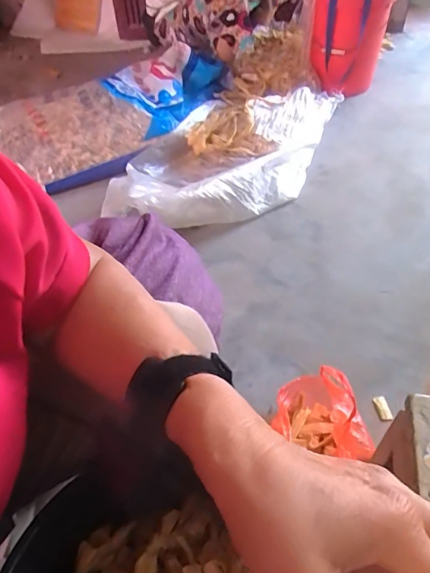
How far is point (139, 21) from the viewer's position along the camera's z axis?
1.81 meters

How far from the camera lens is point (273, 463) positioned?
0.20m

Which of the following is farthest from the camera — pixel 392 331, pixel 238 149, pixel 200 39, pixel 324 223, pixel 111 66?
pixel 111 66

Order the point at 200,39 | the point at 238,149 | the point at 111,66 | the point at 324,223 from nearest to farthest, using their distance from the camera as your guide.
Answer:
the point at 324,223, the point at 238,149, the point at 200,39, the point at 111,66

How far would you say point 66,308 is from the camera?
30.9cm

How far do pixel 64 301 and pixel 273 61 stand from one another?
1437 mm

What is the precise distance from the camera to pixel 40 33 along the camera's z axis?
201.7 cm

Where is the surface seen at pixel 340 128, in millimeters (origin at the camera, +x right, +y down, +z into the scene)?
(392, -494, 1349)

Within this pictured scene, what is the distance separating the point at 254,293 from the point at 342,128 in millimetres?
723

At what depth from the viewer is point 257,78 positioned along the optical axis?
1449mm

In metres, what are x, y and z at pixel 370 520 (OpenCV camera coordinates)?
(0.064, 0.096, 0.178)

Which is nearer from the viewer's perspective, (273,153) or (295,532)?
(295,532)

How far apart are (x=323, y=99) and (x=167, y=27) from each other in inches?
23.46

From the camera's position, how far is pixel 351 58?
1397 millimetres

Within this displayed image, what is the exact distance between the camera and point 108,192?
1120 millimetres

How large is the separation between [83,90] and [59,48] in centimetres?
97.3

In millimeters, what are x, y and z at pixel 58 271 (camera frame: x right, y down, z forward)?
(-106, -10, 295)

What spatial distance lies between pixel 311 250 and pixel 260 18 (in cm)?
108.2

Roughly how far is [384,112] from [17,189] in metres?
1.41

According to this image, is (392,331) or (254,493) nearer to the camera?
(254,493)

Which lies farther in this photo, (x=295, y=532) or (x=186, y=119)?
(x=186, y=119)

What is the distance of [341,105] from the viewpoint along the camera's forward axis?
1.46 metres

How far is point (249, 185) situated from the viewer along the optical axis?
1.06 meters
